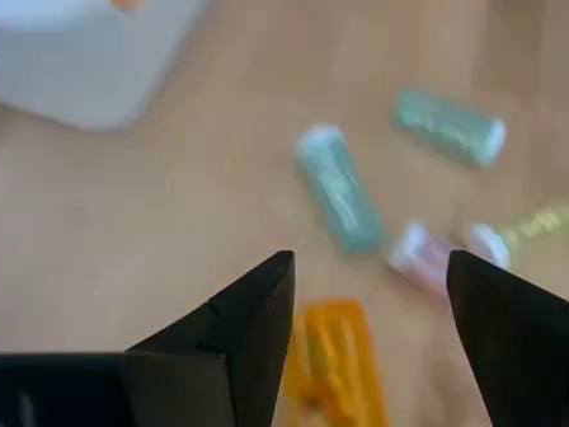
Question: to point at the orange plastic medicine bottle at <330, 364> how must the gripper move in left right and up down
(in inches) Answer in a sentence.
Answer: Slide 0.4 inches to the left and 2.6 inches down.

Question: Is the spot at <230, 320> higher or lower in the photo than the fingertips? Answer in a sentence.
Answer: The spot at <230, 320> is lower in the photo.

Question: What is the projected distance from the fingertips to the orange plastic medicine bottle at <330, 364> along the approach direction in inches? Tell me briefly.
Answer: Around 1.6 inches forward.

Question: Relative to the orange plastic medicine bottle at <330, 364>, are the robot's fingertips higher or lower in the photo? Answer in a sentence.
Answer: In the photo, the robot's fingertips appear higher than the orange plastic medicine bottle at <330, 364>.

